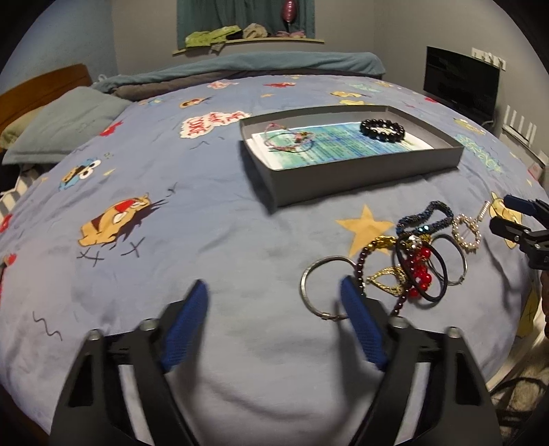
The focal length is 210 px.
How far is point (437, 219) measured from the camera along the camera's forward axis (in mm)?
162

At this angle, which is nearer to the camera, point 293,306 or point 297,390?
point 297,390

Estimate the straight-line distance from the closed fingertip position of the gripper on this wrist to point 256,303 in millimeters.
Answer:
18

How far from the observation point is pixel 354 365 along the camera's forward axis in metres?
0.100

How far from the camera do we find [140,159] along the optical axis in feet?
0.966

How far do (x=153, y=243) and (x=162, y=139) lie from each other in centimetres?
29.7

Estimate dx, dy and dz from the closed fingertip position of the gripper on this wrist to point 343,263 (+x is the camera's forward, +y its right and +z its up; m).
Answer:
(0.014, 0.050, 0.008)

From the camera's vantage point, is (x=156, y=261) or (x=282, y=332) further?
(x=156, y=261)

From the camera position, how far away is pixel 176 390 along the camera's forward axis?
85mm

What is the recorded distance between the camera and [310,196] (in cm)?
18.3

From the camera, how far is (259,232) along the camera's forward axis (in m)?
0.163

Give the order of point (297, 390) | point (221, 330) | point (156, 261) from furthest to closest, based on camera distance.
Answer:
point (156, 261), point (221, 330), point (297, 390)

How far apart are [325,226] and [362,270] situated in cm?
4.6

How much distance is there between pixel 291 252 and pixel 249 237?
0.033m

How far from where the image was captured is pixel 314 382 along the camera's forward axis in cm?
9.4

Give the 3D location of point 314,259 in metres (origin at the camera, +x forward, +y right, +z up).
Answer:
(0.147, 0.028, -0.023)

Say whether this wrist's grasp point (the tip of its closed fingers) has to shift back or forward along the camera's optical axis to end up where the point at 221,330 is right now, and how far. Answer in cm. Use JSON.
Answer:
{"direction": "back", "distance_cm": 1.8}

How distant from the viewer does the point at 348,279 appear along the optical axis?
4.20 inches

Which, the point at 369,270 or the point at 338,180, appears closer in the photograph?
the point at 369,270

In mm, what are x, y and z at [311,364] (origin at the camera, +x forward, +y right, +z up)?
(102, 21, -79)

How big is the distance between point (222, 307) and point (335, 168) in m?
0.138

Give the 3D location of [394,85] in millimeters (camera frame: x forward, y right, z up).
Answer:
(808, 640, 753)

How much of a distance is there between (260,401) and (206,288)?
74 millimetres

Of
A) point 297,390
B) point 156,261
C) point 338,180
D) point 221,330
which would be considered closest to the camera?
point 297,390

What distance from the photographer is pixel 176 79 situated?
2.785 feet

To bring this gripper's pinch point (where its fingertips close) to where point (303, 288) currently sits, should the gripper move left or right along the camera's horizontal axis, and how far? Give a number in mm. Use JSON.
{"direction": "right", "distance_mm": 19}

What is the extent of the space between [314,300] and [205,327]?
0.070 metres
